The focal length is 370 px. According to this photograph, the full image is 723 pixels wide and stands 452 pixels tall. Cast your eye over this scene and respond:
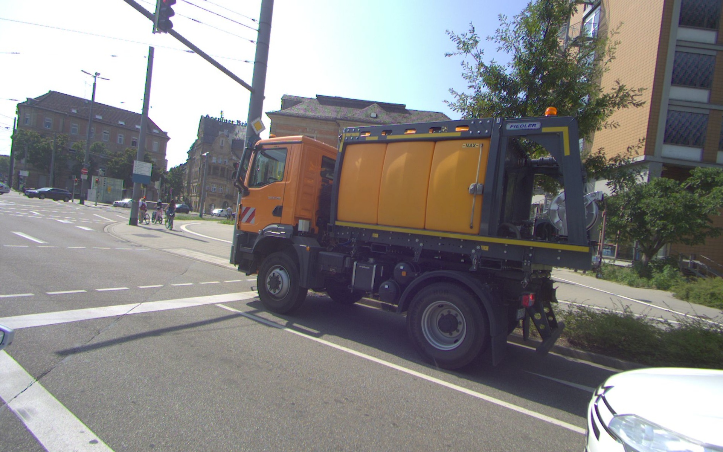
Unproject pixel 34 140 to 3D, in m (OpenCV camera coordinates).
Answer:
(-56.06, -15.69, 63.41)

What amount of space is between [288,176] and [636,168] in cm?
592

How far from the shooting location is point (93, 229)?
17.5 metres

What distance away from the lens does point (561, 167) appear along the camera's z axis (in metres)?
5.75

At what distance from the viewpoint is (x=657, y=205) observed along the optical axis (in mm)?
19958

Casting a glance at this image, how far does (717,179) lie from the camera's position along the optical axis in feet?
60.4

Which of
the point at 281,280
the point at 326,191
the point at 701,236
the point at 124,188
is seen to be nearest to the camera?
the point at 281,280

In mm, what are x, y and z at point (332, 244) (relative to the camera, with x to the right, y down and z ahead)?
(-584, 148, 7142)

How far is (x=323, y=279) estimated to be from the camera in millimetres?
6215

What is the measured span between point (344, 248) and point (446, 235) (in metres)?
2.47

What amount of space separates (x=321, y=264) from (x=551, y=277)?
11.9 ft

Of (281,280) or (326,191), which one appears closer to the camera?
(281,280)

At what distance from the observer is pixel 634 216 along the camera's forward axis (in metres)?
21.9

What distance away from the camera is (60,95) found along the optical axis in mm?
74817

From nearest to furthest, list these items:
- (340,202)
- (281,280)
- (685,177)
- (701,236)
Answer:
(340,202)
(281,280)
(701,236)
(685,177)

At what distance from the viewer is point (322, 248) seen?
20.3 ft

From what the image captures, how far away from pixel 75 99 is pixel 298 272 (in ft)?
312

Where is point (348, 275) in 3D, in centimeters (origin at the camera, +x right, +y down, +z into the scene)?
(-24, 63, 611)

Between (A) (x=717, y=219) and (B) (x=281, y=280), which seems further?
(A) (x=717, y=219)

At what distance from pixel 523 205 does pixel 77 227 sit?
19.8 meters

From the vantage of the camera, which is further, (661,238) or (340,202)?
(661,238)

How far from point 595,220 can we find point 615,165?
2638 millimetres

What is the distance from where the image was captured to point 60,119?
72033 mm
